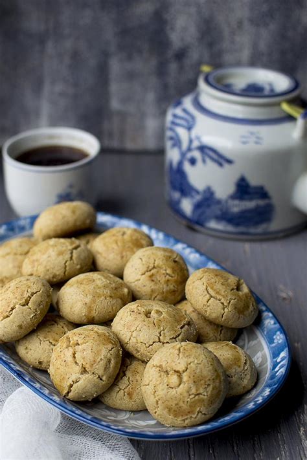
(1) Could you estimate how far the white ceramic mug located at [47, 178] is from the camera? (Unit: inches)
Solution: roughly 27.3 inches
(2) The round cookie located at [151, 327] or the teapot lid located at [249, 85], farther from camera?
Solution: the teapot lid
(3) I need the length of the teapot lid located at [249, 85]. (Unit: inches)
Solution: roughly 3.2 inches
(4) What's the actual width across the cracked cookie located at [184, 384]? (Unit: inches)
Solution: roughly 1.9 inches
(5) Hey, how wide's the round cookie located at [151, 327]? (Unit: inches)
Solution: roughly 2.0 inches
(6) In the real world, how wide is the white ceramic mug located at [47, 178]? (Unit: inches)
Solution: roughly 3.3 inches
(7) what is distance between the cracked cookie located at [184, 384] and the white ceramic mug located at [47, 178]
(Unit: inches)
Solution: roughly 9.9 inches
